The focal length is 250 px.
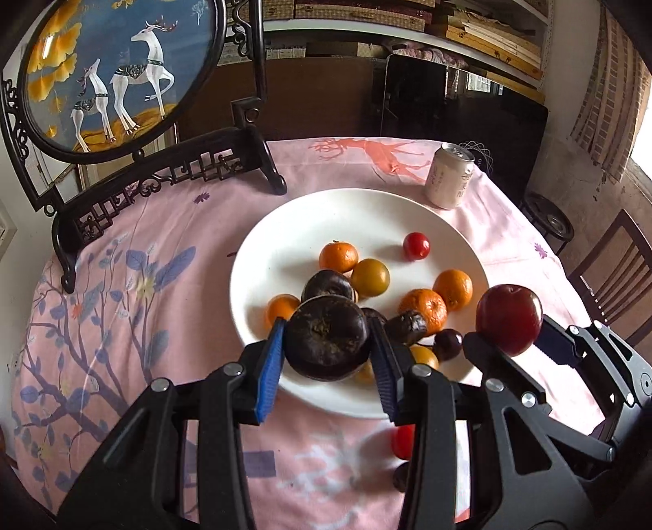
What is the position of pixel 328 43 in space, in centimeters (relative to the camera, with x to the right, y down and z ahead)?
(0.9, -95.1, 80.6)

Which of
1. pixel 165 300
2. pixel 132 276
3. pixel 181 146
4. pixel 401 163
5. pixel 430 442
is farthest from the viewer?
pixel 401 163

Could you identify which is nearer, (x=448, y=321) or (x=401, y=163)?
(x=448, y=321)

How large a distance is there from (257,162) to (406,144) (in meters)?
0.335

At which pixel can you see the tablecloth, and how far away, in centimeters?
[135, 285], 23.5 centimeters

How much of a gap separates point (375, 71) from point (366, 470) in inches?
44.42

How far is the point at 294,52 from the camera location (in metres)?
0.762

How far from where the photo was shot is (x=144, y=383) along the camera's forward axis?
0.556ft

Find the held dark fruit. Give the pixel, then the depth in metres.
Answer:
(327,337), 0.106 metres

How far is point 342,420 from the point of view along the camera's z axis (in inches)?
6.69

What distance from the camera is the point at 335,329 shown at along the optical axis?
108 millimetres

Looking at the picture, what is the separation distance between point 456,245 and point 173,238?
355mm

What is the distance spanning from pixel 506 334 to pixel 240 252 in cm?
22.1

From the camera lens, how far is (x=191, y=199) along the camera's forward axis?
1.139ft

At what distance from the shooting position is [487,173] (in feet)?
3.408

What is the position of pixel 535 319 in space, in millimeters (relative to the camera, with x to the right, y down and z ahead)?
(101, 30, 87)

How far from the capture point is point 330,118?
922 millimetres

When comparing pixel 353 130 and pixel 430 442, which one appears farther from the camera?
pixel 353 130

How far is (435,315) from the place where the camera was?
0.634 ft
